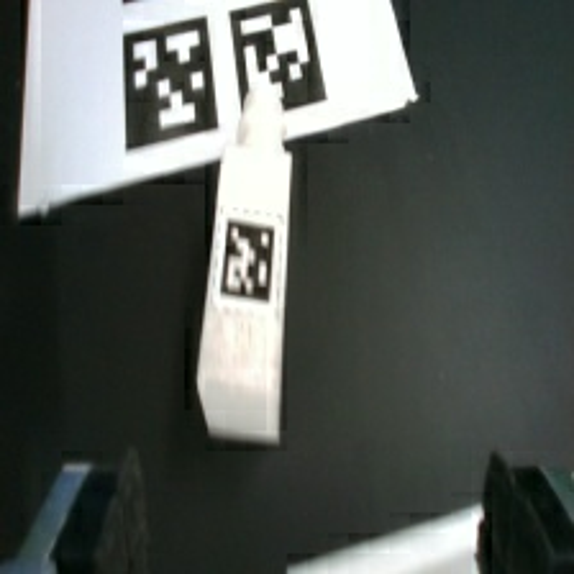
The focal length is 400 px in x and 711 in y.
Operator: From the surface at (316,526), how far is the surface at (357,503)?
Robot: Approx. 2cm.
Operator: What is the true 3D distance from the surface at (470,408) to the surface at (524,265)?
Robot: Approx. 6cm.
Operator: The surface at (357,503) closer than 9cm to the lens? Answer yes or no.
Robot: No.
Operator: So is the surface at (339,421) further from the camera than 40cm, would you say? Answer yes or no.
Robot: No.
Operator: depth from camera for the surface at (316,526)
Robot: Approx. 17cm.
